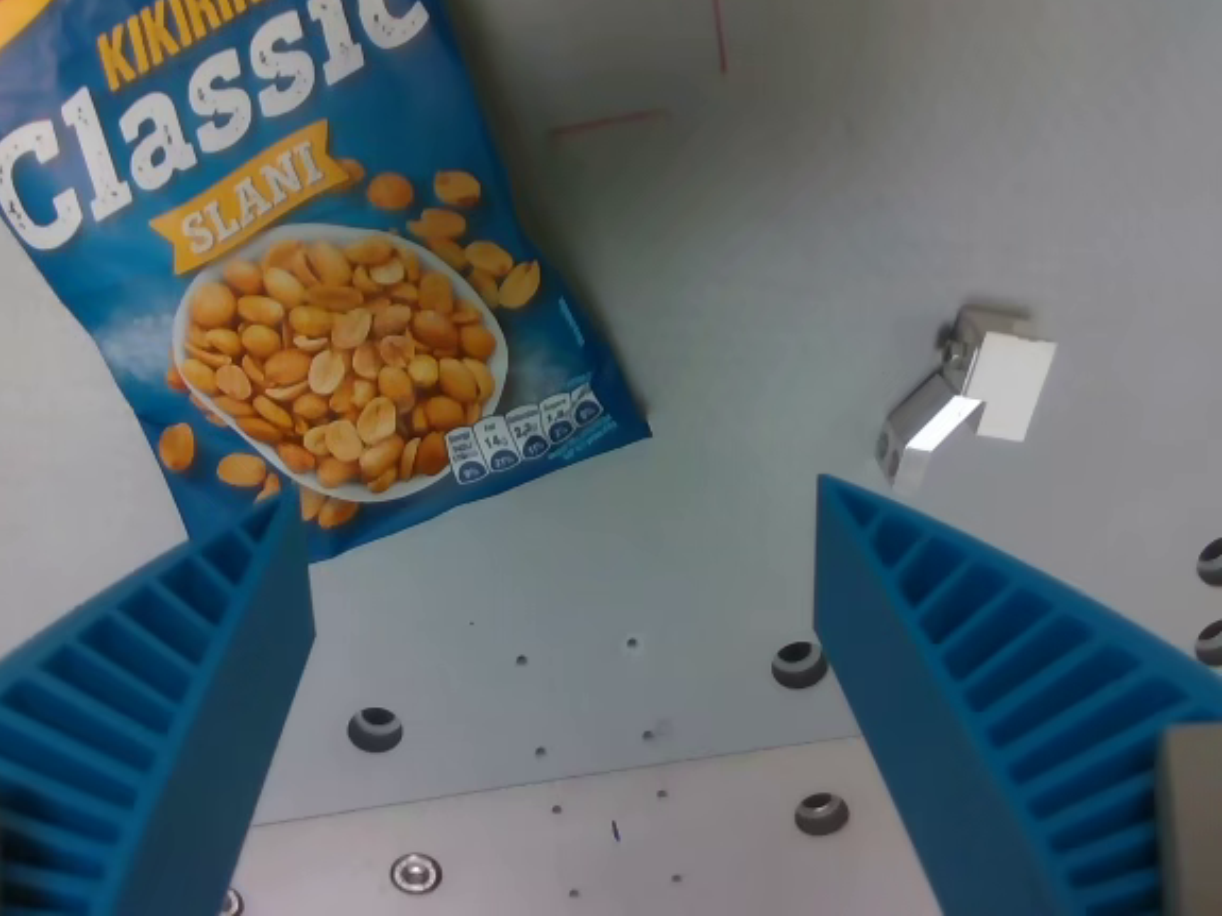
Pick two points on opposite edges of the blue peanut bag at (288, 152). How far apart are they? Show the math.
Actual size ≈ 10.4 cm
Edge pixels: (37, 265), (466, 73)
Size in the image = √((466 - 37)² + (265 - 73)²) = 470 px
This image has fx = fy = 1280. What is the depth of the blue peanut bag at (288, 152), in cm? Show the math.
Depth = focal length · actual size / size in the image = 1280 · 10.4 / 470 = 28.3 cm
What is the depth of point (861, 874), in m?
0.375
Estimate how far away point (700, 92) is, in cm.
28.1
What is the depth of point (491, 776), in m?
0.360
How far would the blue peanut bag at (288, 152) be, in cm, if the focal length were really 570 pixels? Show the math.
Depth = focal length · actual size / size in the image = 570 · 10.4 / 470 = 12.6 cm
